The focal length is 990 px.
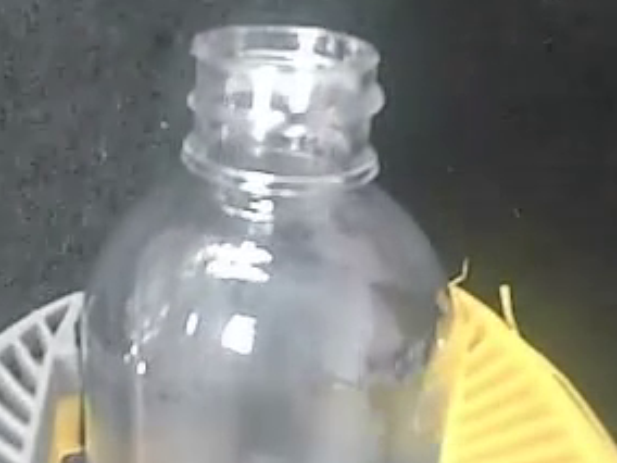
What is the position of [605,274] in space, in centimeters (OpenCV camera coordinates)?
(4.5, 0.6, 15.5)

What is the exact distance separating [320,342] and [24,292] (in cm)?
7.7

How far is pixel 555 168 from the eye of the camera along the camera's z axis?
5.89 inches

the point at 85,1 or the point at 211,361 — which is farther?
the point at 85,1

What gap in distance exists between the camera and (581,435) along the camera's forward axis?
0.104m

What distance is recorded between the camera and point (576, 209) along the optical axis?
5.97 inches

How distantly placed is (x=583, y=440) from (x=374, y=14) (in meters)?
0.068

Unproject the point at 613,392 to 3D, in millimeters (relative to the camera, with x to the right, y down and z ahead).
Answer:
(48, 25, 163)

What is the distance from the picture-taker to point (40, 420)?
0.344 feet

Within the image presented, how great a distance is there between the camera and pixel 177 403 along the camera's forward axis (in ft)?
0.349

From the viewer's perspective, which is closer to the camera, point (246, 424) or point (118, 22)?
point (246, 424)

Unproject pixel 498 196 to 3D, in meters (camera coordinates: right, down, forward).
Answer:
(0.029, -0.005, 0.152)

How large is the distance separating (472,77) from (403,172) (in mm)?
18

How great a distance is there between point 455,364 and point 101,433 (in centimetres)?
4.1

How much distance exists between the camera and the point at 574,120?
5.77 inches

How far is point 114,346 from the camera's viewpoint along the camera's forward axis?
110mm

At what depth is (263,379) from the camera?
105 millimetres

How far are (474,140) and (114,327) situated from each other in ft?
0.212

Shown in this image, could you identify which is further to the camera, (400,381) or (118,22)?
(118,22)

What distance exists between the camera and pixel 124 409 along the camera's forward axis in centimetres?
10.9
